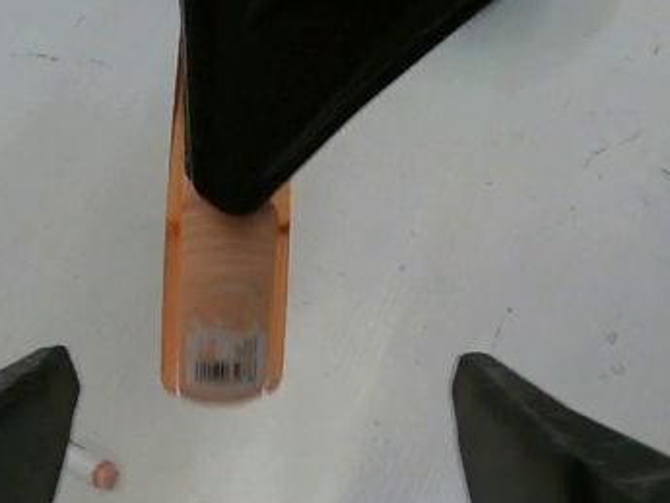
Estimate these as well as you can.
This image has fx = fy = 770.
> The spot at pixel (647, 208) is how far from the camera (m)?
About 0.397 meters.
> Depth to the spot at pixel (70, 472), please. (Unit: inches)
About 13.5 inches.
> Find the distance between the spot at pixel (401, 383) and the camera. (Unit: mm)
About 359 millimeters.
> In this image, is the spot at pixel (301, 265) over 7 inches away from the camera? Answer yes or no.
Yes.
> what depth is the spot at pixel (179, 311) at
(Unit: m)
About 0.163 meters.
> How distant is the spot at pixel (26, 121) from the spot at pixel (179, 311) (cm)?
About 33.3 centimeters.
